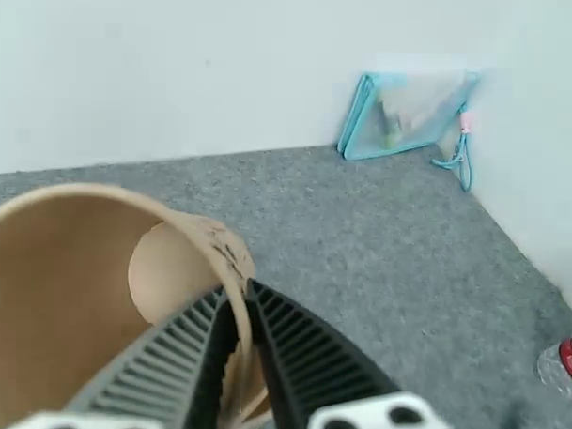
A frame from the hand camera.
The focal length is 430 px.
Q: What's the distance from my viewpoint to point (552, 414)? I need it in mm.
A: Somewhere near 471 mm.
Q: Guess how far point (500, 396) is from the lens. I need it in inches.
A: About 18.1 in from the camera.
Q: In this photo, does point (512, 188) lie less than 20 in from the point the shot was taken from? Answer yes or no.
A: no
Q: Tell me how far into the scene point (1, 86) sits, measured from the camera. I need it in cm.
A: Point (1, 86) sits about 37.2 cm away.
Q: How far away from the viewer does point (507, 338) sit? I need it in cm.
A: Close to 50.3 cm.
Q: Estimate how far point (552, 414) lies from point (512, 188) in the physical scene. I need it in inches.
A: About 12.1 in, straight-line.
